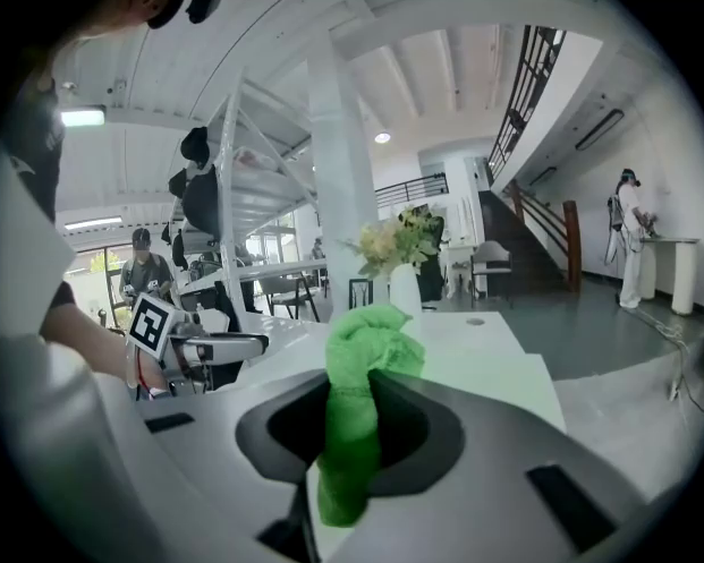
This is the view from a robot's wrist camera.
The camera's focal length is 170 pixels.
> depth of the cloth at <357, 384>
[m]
0.084 meters.
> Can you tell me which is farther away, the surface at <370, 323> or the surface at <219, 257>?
The surface at <219, 257>.
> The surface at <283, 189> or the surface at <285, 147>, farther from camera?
The surface at <285, 147>.
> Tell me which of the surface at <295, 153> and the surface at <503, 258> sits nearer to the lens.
The surface at <295, 153>.
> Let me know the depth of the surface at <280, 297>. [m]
1.650 meters.
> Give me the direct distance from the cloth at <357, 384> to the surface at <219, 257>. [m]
1.495 meters.
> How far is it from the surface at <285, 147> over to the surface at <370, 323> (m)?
1.359 meters.
